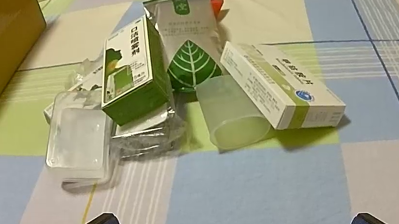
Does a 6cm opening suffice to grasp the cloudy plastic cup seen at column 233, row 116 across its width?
yes
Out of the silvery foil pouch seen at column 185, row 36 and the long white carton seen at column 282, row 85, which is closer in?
Of the long white carton seen at column 282, row 85 and the silvery foil pouch seen at column 185, row 36, the one nearer the lens is the long white carton.
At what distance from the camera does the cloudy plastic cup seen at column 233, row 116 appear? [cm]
The depth of the cloudy plastic cup seen at column 233, row 116 is 31.1cm.
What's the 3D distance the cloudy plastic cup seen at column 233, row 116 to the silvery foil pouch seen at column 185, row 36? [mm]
The cloudy plastic cup seen at column 233, row 116 and the silvery foil pouch seen at column 185, row 36 sit about 137mm from each other.
